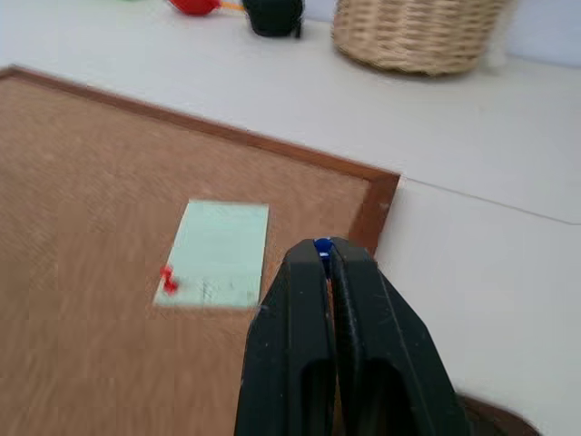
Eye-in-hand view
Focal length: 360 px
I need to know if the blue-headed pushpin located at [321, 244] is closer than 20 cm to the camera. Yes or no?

yes

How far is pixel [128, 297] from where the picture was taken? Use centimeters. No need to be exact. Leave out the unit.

17

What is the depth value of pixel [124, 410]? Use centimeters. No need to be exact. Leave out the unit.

13

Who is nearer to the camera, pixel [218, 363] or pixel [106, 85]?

pixel [218, 363]

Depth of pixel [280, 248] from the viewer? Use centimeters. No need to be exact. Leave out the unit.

20

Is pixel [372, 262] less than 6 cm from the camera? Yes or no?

no

